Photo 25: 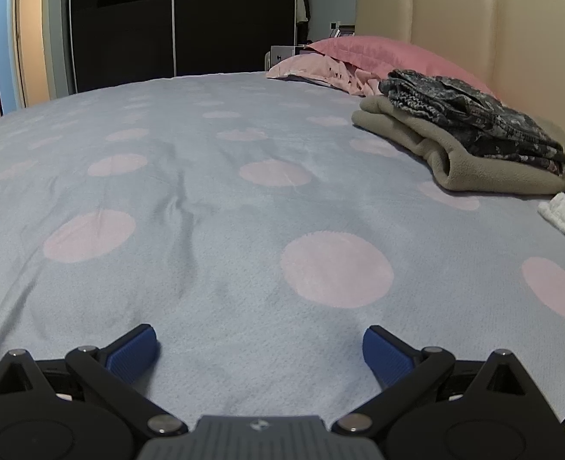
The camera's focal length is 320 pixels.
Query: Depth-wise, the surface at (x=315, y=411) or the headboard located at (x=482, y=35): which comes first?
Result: the surface at (x=315, y=411)
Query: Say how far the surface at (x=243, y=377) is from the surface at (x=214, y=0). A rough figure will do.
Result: about 2318 millimetres
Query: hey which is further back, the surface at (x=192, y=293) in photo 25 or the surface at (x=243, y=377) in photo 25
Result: the surface at (x=192, y=293) in photo 25
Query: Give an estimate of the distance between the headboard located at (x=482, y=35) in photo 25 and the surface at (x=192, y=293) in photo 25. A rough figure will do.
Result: about 1204 millimetres
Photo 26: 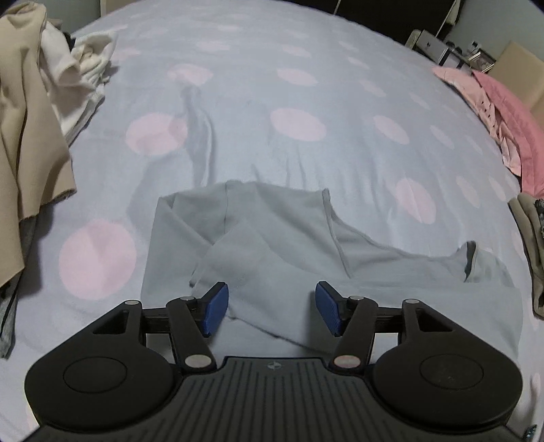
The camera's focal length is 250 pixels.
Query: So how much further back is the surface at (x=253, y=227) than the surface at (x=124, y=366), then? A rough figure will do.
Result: about 140 millimetres
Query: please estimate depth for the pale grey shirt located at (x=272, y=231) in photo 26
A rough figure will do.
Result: about 200 millimetres
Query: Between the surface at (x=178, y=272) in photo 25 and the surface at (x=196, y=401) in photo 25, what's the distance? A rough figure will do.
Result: about 82 millimetres
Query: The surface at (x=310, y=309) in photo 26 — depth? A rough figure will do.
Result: about 169 millimetres
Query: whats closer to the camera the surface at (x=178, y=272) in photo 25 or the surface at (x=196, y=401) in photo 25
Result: the surface at (x=196, y=401) in photo 25
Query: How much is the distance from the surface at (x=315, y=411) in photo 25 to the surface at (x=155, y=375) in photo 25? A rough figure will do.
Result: about 67 millimetres
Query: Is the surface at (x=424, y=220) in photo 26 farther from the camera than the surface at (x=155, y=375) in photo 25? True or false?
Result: true
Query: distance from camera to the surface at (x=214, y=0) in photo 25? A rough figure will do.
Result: about 1737 millimetres
